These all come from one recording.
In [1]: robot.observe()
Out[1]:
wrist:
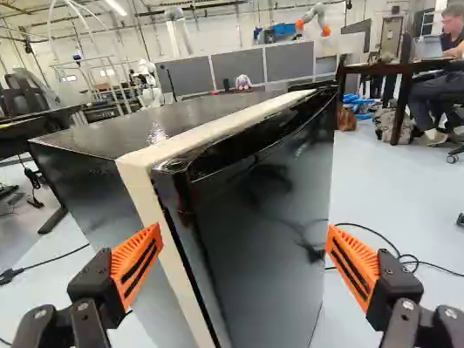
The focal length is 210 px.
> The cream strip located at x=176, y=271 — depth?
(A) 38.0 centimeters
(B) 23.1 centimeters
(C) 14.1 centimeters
(B)
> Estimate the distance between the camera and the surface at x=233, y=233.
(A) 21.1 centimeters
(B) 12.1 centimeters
(A)
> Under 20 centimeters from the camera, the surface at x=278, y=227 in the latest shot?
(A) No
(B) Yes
(A)
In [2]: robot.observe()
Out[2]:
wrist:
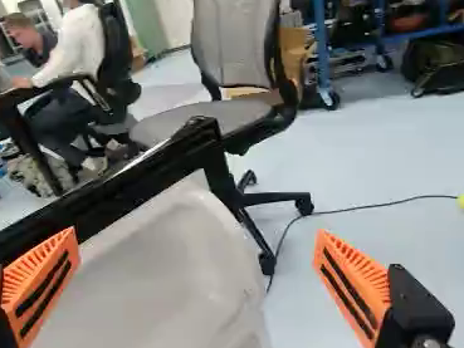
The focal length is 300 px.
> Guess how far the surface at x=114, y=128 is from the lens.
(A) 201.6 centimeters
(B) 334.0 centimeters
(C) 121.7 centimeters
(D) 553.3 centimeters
(A)
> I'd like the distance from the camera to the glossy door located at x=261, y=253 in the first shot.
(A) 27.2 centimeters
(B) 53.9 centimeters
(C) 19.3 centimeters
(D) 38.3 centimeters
(A)
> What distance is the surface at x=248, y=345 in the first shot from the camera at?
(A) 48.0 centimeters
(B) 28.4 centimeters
(B)
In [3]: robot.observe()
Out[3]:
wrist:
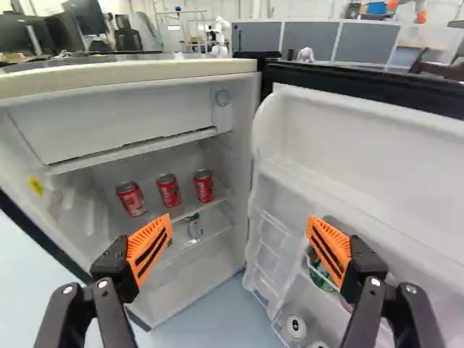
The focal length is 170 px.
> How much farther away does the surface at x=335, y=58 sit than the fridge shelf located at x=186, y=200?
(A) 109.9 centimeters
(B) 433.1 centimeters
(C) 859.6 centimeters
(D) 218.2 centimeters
(D)
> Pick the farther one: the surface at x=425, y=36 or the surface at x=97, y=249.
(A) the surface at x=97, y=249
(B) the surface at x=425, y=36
(B)
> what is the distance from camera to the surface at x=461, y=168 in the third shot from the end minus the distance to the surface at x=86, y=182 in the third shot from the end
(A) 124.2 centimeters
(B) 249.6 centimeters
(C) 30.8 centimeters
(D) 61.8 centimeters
(A)
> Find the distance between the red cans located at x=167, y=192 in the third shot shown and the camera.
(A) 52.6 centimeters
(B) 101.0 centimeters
(A)
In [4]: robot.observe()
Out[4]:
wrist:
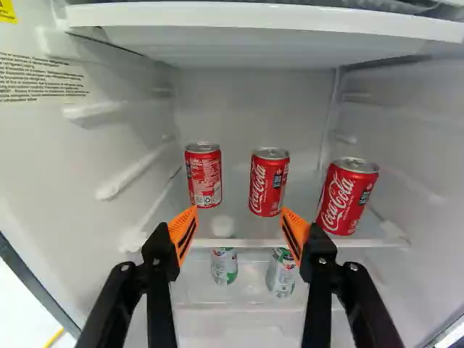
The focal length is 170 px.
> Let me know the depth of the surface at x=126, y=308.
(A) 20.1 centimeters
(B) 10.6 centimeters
(B)
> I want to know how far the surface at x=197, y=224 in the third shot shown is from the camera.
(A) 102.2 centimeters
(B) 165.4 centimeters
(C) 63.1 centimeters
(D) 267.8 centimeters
(C)
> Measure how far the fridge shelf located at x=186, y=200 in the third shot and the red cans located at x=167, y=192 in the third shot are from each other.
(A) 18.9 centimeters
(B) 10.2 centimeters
(B)
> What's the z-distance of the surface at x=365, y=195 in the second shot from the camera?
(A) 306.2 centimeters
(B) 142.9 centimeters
(B)
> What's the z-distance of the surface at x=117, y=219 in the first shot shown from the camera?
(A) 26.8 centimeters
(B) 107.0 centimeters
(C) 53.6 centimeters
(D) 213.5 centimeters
(A)
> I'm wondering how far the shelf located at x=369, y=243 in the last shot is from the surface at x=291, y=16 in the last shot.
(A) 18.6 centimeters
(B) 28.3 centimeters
(B)
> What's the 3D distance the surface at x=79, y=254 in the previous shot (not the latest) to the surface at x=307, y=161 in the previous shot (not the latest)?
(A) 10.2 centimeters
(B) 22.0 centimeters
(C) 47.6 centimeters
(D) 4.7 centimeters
(C)
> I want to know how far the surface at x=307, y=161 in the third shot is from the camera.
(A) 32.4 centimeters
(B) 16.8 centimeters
(A)
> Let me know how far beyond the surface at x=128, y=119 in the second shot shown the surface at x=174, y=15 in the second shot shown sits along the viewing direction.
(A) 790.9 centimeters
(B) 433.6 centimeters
(B)
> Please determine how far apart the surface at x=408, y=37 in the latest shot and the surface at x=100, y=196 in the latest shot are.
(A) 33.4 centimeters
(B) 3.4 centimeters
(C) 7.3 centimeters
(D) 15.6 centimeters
(A)
